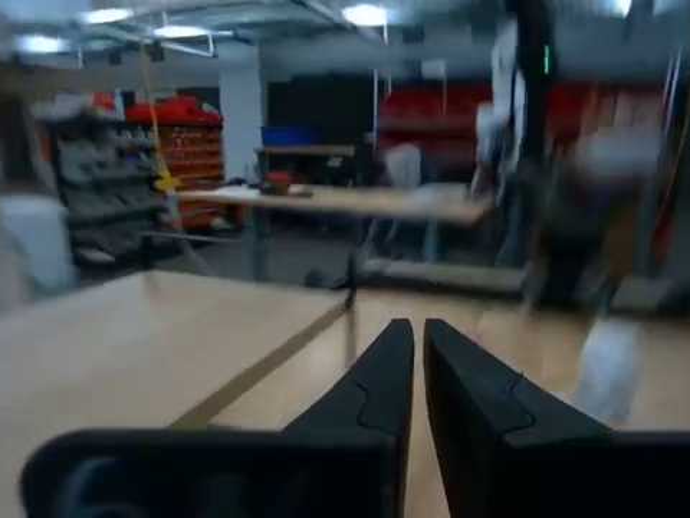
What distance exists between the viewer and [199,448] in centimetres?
3.5

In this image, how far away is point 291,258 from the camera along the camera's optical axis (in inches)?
170.02

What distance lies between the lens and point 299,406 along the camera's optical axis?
1.539 feet

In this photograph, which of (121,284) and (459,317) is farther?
(459,317)

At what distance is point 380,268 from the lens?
0.92 metres

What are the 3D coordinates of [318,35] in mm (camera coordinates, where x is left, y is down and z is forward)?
(270, -2353, 4941)

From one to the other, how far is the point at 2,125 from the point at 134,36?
1599mm

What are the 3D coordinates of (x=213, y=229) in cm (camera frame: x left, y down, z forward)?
(133.0, -30.0, 488.1)

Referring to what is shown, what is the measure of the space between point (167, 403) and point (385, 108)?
189.01 inches

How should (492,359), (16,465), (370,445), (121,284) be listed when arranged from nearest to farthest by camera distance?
(370,445)
(492,359)
(16,465)
(121,284)

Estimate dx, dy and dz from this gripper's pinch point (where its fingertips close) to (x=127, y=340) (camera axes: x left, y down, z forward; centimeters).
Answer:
(14.6, 2.8, 17.5)

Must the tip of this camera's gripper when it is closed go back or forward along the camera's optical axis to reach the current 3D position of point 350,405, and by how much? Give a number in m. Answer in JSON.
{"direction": "back", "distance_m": 0.043}

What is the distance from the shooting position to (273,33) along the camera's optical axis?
5.08 meters

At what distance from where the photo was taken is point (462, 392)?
0.08m

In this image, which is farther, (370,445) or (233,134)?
(233,134)

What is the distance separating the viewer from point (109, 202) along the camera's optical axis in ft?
12.68

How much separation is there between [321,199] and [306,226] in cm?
243.5

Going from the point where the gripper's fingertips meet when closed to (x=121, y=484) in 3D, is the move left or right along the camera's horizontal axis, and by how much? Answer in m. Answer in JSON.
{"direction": "left", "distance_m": 0.036}

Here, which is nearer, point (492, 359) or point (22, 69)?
point (492, 359)

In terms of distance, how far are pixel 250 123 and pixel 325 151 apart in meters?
0.98

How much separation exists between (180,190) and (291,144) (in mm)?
2301

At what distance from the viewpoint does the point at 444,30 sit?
14.837 feet

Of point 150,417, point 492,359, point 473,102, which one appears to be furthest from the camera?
point 473,102

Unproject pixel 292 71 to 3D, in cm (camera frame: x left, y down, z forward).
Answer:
(54.9, -200.5, 504.2)

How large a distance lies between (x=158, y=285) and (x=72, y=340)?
0.332 ft

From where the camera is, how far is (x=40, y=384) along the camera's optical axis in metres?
0.24

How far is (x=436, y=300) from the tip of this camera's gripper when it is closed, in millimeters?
683
